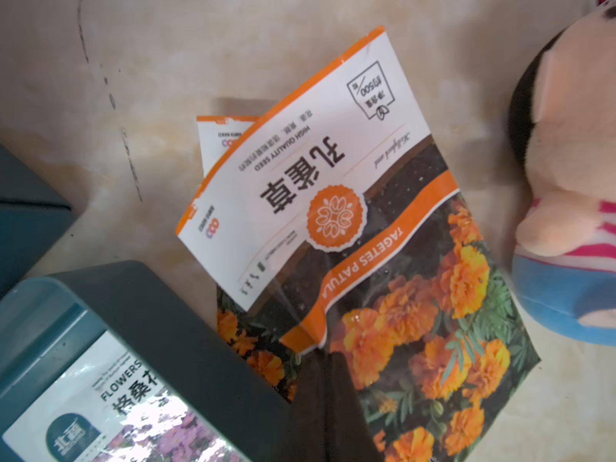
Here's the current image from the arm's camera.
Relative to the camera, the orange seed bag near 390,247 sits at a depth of 4 in.
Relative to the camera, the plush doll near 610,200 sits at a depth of 5 in.
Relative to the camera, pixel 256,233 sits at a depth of 4 in.
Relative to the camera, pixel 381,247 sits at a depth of 4 in.
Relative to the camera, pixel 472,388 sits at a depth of 5 in.
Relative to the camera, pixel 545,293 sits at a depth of 5 in.
